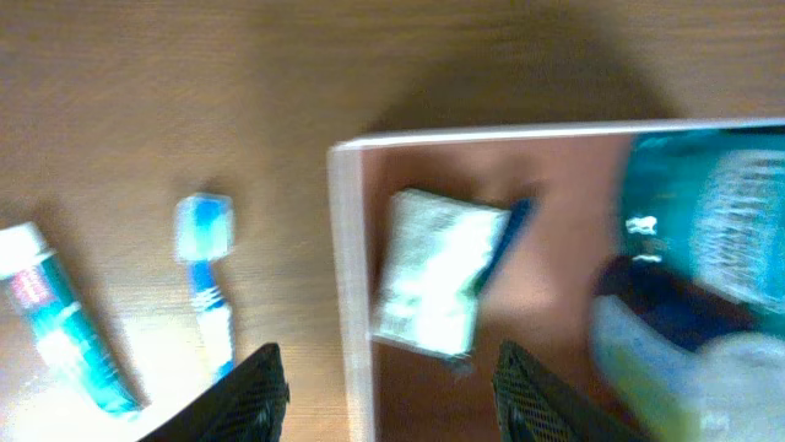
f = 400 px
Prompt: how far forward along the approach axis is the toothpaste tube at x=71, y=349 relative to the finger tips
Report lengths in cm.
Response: Close to 11.5 centimeters.

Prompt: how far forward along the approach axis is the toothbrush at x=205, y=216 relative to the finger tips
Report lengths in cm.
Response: Close to 13.7 centimeters.

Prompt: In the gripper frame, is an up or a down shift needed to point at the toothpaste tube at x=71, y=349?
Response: The gripper should go down.

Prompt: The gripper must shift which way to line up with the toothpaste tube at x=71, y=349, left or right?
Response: Should be left.

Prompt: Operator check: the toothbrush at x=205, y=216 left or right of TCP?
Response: For the toothbrush at x=205, y=216, it's left.

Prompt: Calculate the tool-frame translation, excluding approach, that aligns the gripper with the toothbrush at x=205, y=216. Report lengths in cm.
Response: The gripper should go 10.8 centimeters to the left and 2.6 centimeters down.

